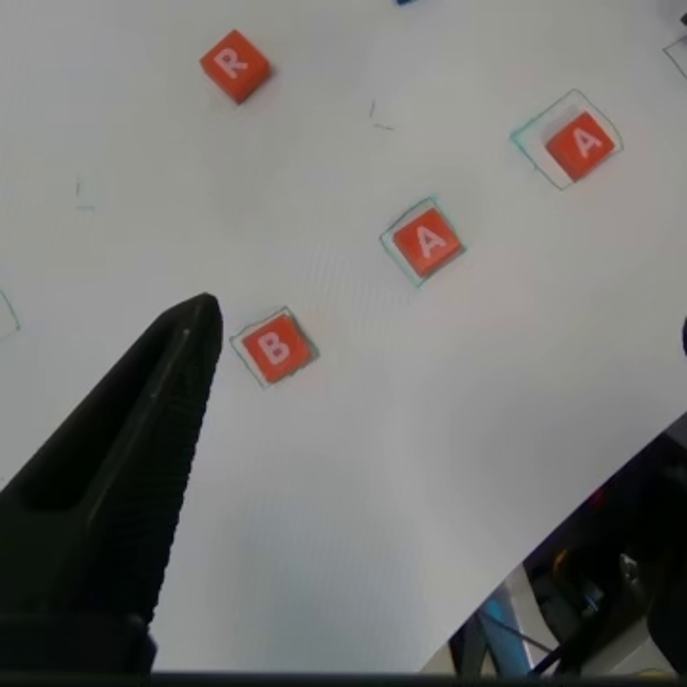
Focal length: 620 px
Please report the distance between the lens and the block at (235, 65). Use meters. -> 0.366m
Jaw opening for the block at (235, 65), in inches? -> 1.3in
